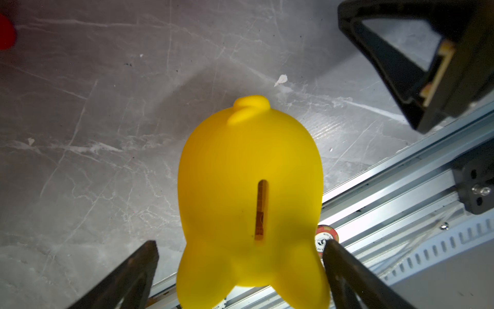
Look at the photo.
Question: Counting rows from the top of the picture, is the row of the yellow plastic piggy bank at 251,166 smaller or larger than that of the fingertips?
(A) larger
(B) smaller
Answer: B

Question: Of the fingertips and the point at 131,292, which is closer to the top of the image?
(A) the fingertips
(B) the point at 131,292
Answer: A

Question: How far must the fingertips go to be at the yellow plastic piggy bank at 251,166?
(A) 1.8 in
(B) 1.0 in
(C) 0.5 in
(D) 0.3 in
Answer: A

